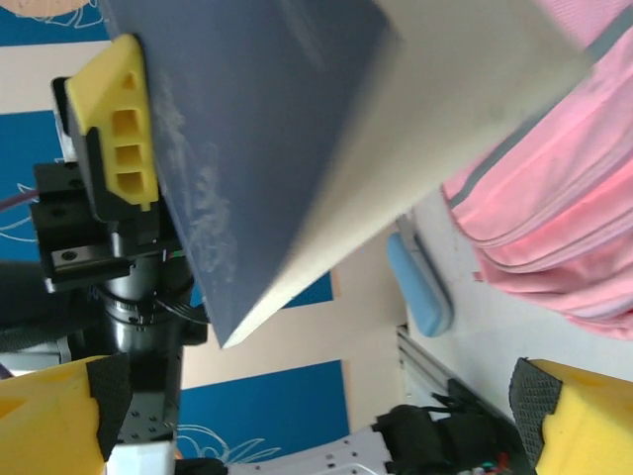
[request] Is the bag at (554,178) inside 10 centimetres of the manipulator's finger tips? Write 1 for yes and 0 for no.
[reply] 0
